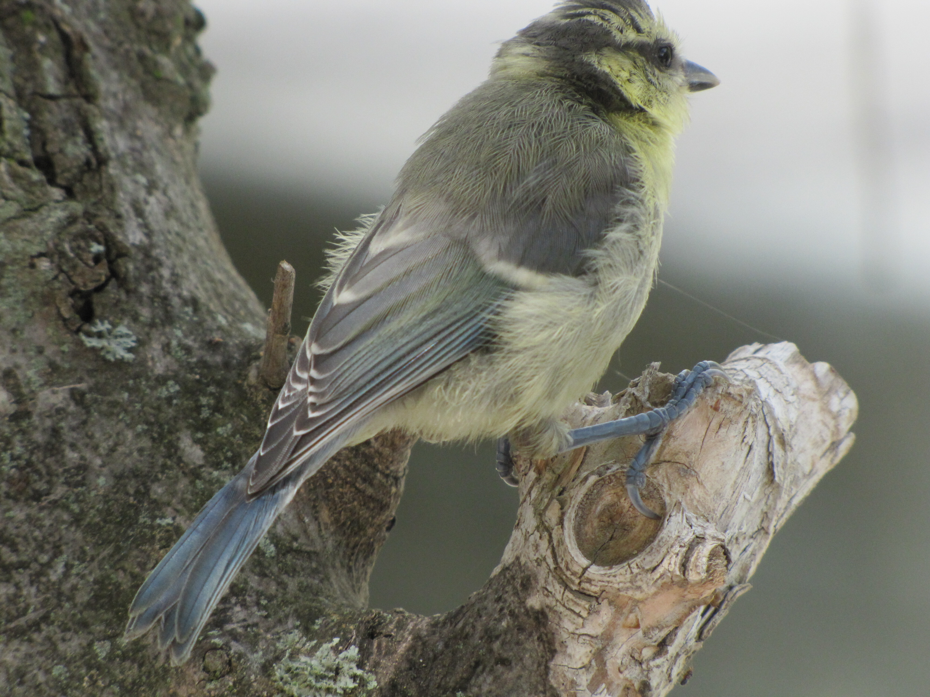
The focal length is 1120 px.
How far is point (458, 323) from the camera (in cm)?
15.5
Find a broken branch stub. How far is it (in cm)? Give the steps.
Location: (278, 329)
Opposite edges: (272, 389), (286, 261)
Size in pixels = √((286 − 272)² + (389 − 261)²) = 129 px
Physical size ≈ 1.8 cm
Depth = focal length × physical size / size in pixels = 1120 × 1.8 / 129 = 15.6 cm
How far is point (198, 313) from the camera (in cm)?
17.0
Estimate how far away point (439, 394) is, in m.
0.158
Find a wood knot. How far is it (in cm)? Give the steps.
Location: (614, 521)
Opposite edges: (587, 559), (650, 482)
Size in pixels = √((650 − 587)² + (559 − 482)²) = 99 px
Physical size ≈ 1.3 cm
Depth = focal length × physical size / size in pixels = 1120 × 1.3 / 99 = 14.7 cm
